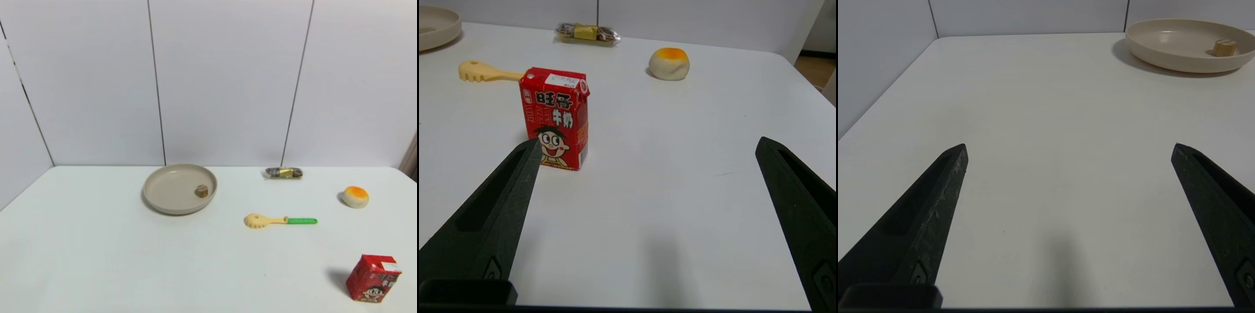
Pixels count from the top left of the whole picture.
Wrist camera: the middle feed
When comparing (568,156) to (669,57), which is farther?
(669,57)

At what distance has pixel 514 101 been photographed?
0.365 meters

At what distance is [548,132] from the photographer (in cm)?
24.7

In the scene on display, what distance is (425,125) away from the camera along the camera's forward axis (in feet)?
1.008

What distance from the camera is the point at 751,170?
11.79 inches

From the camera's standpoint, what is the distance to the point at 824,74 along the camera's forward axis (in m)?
2.365

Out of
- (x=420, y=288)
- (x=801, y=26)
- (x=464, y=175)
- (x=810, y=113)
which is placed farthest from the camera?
(x=801, y=26)

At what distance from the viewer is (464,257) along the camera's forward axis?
69mm

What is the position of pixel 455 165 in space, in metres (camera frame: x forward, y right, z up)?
(0.265, -0.164, -0.008)

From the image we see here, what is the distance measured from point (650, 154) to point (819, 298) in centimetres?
22.9

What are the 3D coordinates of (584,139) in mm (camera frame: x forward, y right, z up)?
(262, -41, 16)

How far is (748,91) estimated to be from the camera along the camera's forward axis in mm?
455

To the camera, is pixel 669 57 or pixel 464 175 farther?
pixel 669 57

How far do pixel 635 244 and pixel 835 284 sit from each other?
0.154m

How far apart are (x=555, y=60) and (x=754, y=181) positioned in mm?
368

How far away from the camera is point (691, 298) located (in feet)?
0.618

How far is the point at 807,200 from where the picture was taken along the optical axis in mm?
90

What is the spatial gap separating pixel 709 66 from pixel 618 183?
36.0cm

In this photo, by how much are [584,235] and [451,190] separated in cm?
12.4

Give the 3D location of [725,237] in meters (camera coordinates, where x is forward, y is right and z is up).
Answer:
(0.230, 0.080, -0.066)

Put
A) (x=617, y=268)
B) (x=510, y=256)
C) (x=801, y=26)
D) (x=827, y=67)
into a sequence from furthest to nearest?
1. (x=827, y=67)
2. (x=801, y=26)
3. (x=617, y=268)
4. (x=510, y=256)

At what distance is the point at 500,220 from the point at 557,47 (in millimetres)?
510

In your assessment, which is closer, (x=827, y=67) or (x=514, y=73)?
(x=514, y=73)
